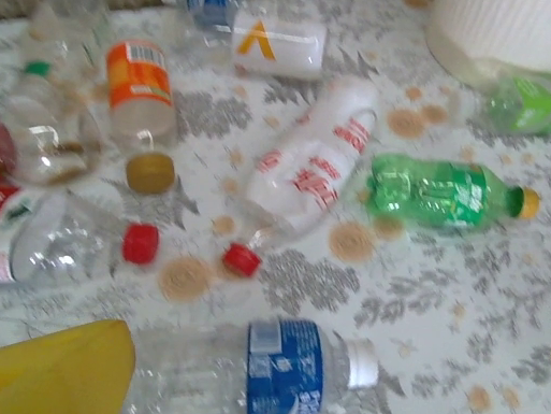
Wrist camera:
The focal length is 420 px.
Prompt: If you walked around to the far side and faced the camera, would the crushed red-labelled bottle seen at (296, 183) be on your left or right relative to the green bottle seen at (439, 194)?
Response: Right.

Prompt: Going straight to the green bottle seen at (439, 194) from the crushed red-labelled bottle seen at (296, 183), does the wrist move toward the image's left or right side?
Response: Right.

